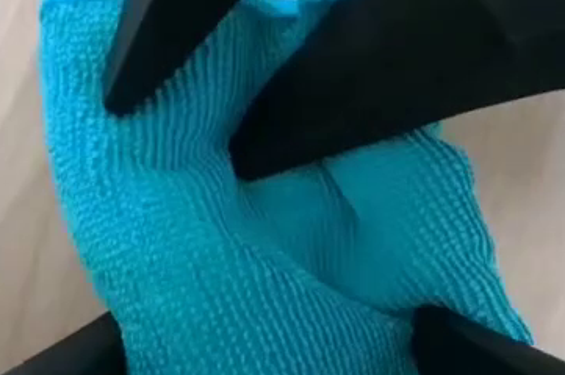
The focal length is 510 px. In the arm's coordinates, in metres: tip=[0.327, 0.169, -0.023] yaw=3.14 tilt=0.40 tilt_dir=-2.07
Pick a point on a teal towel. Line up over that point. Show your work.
Teal towel: pixel (263, 277)
Going straight down, the gripper lands at: (280, 340)
Gap right in the picture ~ -0.008 m
Gap up in the picture ~ 0.015 m
Picture right, in the arm's axes = (cos(yaw), sin(yaw)) = (cos(3.14), sin(3.14)) = (-1.000, 0.002)
Picture up, in the arm's axes = (-sin(yaw), cos(yaw)) = (-0.002, -1.000)
Move = gap right * picture right + gap up * picture up = -0.008 * (-1.000, 0.002) + 0.015 * (-0.002, -1.000) = (0.008, -0.015) m
Goal = tip + move = (0.327, 0.169) + (0.008, -0.015) = (0.335, 0.154) m
Distance to move = sqrt(0.008**2 + (-0.015)**2) = 0.017 m
Already lined up (within 0.02 m)? 0.017 < 0.02, so yes
